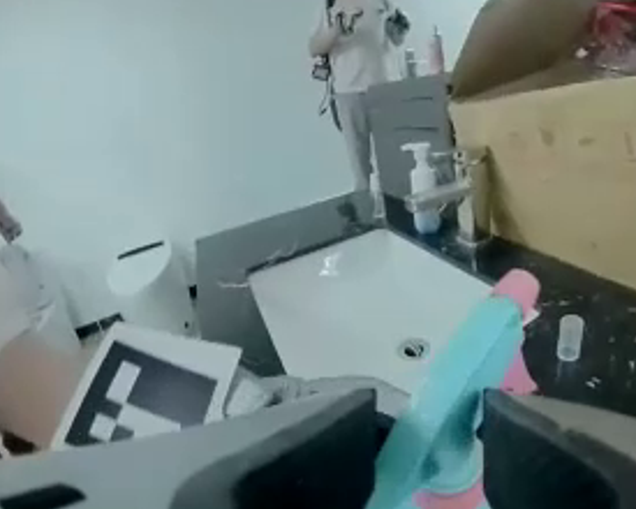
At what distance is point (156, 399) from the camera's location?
15.3 centimetres

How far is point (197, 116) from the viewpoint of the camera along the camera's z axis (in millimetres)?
2241

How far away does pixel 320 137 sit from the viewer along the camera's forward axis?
249.4 centimetres

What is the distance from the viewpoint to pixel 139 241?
239.5 cm

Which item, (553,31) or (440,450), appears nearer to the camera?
(440,450)

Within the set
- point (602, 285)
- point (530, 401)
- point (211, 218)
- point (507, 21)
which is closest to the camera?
point (530, 401)

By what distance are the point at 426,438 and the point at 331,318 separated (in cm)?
41.6

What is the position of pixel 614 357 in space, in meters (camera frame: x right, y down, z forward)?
(0.287, 0.113, 0.263)

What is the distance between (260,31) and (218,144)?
0.800m

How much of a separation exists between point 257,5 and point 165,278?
1.785m

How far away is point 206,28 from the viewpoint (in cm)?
206.1

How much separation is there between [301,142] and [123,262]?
139.5 centimetres

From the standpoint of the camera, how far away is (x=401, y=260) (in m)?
0.609

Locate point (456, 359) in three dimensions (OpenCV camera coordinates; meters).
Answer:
(0.041, 0.033, 0.099)

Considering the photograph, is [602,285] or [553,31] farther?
[553,31]

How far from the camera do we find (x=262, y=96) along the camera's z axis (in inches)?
90.57

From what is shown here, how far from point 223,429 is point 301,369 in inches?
13.45

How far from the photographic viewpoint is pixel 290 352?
0.448 metres

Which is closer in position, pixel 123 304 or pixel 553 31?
pixel 553 31

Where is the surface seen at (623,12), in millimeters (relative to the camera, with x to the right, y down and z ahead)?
(569, -488, 418)

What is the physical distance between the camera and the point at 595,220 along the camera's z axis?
0.341 m

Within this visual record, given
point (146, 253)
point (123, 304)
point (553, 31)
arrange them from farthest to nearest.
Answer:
point (146, 253)
point (123, 304)
point (553, 31)

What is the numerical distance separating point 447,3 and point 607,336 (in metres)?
3.084
